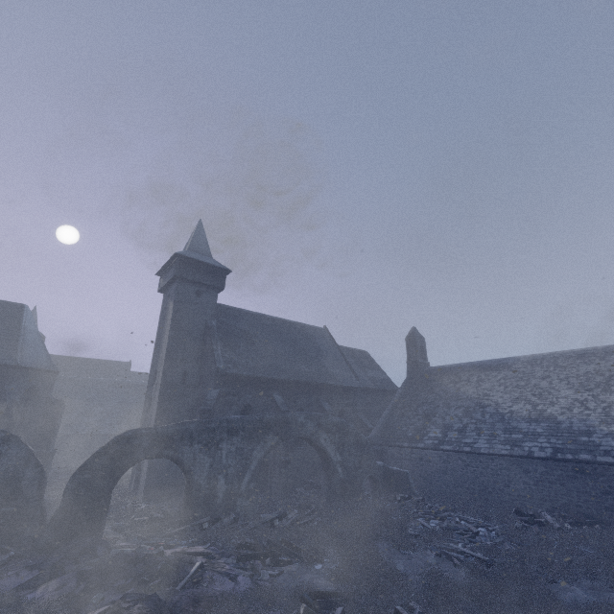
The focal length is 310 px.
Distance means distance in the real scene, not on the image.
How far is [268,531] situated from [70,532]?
6.86 meters

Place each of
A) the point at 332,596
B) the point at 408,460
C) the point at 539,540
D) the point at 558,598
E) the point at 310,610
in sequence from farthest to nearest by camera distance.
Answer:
the point at 408,460, the point at 539,540, the point at 558,598, the point at 332,596, the point at 310,610

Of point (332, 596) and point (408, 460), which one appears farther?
point (408, 460)

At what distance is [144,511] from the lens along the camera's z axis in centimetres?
1432

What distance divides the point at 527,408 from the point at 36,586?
2310 cm

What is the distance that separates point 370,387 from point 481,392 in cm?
887

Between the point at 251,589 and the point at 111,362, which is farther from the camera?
the point at 111,362

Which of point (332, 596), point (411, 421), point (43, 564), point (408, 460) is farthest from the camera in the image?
point (411, 421)

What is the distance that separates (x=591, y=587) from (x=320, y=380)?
1691 cm

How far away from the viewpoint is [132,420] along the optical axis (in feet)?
117

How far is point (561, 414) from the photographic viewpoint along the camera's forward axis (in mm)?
17000

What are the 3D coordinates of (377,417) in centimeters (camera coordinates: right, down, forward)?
(640, 1006, 2786)

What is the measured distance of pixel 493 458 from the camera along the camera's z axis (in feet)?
57.0

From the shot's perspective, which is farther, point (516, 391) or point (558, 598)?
point (516, 391)

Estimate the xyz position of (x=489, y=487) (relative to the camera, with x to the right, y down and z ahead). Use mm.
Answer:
(10223, 10115, 17172)

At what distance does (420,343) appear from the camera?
29453 mm

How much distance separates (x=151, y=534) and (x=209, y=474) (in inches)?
112

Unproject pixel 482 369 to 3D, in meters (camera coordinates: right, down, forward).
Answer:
(13.74, 4.93, 24.09)

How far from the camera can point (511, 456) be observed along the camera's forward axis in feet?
54.4

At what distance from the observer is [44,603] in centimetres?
720

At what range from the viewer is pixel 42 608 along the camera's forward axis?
7.06 m

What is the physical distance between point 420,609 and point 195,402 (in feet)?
53.4

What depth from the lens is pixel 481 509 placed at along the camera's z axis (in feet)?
51.1
